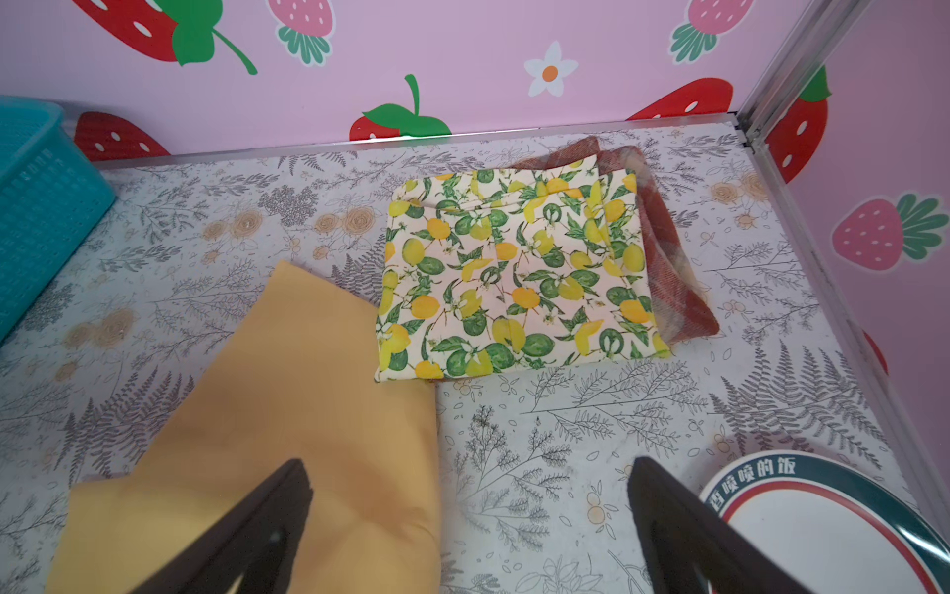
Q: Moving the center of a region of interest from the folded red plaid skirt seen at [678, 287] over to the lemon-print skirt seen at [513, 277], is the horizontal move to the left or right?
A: left
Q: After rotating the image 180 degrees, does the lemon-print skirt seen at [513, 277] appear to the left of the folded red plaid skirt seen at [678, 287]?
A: no
